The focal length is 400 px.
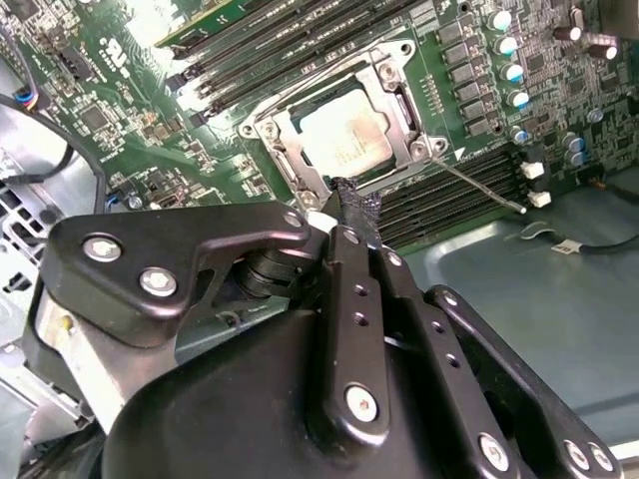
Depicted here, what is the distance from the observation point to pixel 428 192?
0.239 meters

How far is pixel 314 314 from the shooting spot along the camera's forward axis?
0.289 ft

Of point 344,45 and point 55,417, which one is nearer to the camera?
point 344,45

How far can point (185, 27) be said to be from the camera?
6.59 inches

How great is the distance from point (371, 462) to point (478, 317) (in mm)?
66

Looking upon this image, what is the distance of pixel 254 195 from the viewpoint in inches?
9.59

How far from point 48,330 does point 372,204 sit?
0.119 metres

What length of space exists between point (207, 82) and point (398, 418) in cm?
18.9

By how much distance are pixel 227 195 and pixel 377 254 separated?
14.4 cm

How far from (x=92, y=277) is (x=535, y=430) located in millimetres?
93

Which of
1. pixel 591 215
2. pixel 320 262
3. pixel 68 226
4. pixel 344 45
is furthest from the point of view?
pixel 591 215

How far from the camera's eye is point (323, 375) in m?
0.066

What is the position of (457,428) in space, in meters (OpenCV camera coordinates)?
(0.024, 0.032, 0.067)

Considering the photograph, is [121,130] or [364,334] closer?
[364,334]

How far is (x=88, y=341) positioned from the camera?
67 millimetres

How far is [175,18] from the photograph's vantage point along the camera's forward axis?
0.194 metres

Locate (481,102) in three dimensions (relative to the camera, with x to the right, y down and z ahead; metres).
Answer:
(0.086, -0.071, 0.207)

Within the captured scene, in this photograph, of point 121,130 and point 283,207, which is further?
point 121,130

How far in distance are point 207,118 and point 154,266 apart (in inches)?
6.47

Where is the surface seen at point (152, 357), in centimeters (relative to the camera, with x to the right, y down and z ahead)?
(-3.0, 2.2, 7.0)

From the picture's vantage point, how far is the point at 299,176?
0.230 metres

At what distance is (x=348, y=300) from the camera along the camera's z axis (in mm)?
87

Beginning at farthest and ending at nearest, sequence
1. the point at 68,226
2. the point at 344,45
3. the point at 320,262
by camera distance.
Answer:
the point at 344,45, the point at 320,262, the point at 68,226
